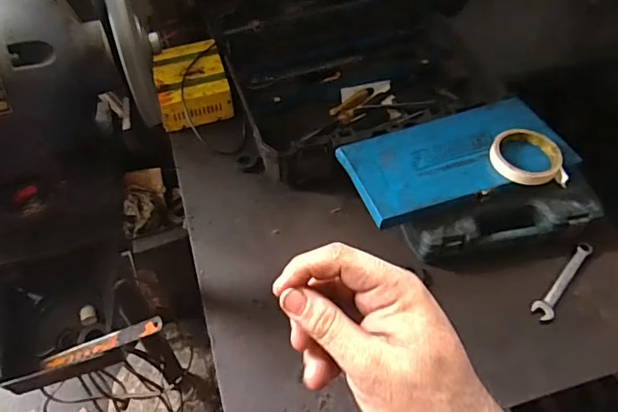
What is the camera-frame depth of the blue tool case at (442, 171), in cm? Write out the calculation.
Opposite edges: (356, 191), (554, 130)
True size across the line of sight ≈ 31.0 cm
Size in the image = √((554 − 356)² + (191 − 130)²) = 207 px
Focal length ≈ 480 px
Depth = focal length × true size / size in the image = 480 × 31.0 / 207 = 71.9 cm
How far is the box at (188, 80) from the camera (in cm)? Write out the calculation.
Opposite edges: (184, 45), (200, 126)
True size across the line of sight ≈ 16.1 cm
Size in the image = √((200 − 184)² + (126 − 45)²) = 83 px
Depth = focal length × true size / size in the image = 480 × 16.1 / 83 = 93.1 cm
